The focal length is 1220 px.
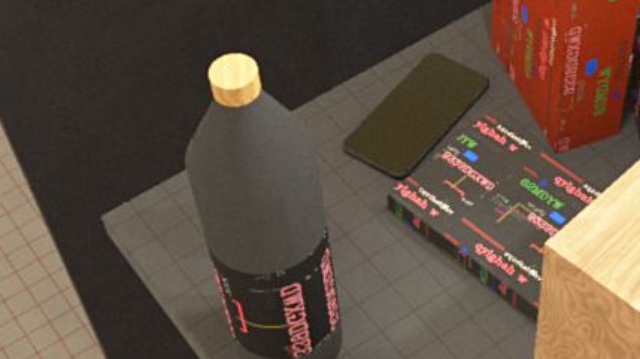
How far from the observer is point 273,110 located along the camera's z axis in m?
0.79

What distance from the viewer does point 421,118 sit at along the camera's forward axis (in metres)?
1.13

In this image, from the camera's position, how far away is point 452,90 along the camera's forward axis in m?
1.15

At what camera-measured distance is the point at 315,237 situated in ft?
2.80

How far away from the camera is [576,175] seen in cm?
105.3

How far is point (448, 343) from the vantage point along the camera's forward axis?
3.222ft

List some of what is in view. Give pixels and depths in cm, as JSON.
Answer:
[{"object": "box", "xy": [494, 207], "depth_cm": 103.8}]

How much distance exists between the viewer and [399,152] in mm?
1105

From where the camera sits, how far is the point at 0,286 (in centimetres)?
209.8
